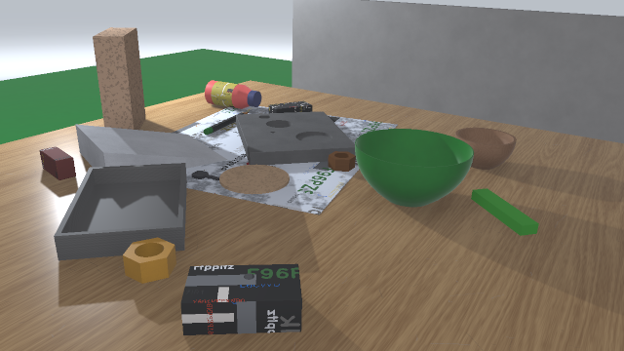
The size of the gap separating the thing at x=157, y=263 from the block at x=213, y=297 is 4 cm.
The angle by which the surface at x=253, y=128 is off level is 0°.
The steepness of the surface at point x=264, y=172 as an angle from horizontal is 0°.
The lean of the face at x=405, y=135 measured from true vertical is 6°.
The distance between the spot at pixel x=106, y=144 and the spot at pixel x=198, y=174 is 12 cm.
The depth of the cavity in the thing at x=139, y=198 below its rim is 2 cm.
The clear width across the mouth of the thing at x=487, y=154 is 7 cm.
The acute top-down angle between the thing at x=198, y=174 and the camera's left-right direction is 27°.
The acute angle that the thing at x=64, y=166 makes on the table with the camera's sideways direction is 45°.
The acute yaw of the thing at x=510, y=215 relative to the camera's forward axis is 16°.
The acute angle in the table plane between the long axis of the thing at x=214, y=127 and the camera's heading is 23°.
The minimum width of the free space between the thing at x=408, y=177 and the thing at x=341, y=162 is 4 cm.
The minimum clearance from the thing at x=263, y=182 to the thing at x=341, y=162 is 6 cm.
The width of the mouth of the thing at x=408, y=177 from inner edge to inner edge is 13 cm.
